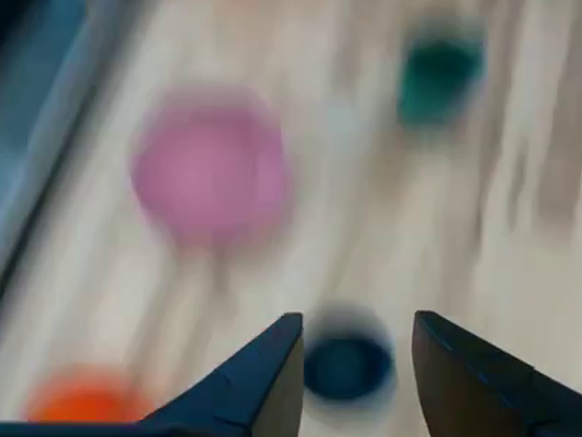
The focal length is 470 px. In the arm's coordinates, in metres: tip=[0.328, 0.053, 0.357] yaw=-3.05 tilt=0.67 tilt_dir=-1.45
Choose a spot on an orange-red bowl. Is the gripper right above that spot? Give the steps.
Orange-red bowl: at (90, 397)
Where the gripper would land: (332, 389)
Offset right in the image ≈ -0.237 m
Offset up in the image ≈ -0.003 m
Image right, in the arm's axes = (cos(yaw), sin(yaw)) = (cos(-3.05), sin(-3.05)) = (-0.996, -0.091)
Image up, in the arm's axes = (-sin(yaw), cos(yaw)) = (0.091, -0.996)
Move = offset right * image right + offset up * image up = -0.237 * (-0.996, -0.091) + (-0.003) * (0.091, -0.996) = (0.236, 0.025) m
New position = tip + move = (0.328, 0.053) + (0.236, 0.025) = (0.564, 0.078) m
Distance to move = sqrt(0.236^2 + 0.025^2) = 0.237 m
Lined up (within 0.02 m)? 0.237 >= 0.02, so no
